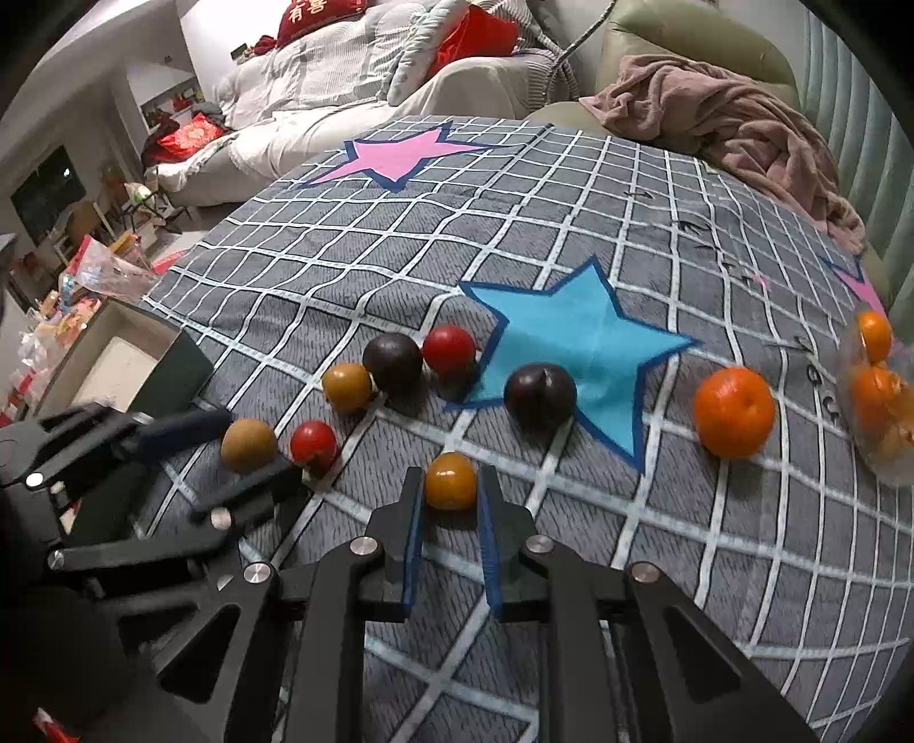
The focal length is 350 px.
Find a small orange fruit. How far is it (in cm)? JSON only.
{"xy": [450, 479], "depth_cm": 11.8}
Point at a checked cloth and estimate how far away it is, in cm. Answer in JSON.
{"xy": [572, 200], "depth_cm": 23.6}
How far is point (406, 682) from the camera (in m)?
0.091
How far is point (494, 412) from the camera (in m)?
0.146
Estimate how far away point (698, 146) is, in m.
0.483
